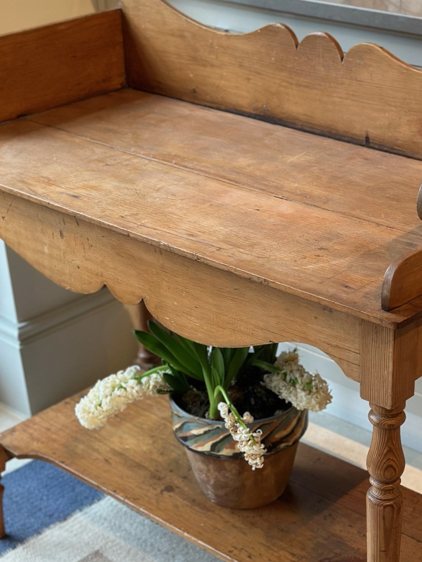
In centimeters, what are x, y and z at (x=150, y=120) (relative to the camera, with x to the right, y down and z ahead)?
(-12, -31, 183)

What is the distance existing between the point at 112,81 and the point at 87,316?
0.77 meters

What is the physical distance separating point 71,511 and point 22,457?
24 centimetres

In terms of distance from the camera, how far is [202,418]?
5.72 feet

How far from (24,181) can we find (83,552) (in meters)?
0.91

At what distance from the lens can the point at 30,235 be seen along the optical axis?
1621mm

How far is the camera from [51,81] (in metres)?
1.91

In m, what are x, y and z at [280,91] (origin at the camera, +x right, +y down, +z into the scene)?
(0.13, -0.36, 1.76)

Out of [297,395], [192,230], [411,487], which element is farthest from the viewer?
[411,487]

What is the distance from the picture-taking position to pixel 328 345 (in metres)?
1.22

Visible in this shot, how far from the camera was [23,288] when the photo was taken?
94.6 inches

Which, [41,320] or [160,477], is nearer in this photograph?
[160,477]

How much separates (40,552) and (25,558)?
0.04 metres

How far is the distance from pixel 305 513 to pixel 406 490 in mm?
206

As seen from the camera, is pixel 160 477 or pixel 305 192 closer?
pixel 305 192

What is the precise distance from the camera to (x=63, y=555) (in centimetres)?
203

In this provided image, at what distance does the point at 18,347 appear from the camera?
2.43 meters

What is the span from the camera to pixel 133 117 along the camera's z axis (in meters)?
1.85

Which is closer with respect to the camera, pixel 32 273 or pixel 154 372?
pixel 154 372

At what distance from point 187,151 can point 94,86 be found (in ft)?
1.42

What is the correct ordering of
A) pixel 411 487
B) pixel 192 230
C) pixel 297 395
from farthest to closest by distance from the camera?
pixel 411 487 > pixel 297 395 > pixel 192 230

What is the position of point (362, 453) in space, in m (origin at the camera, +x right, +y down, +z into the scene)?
(0.38, 0.43, 2.30)

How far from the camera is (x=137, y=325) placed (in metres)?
2.70
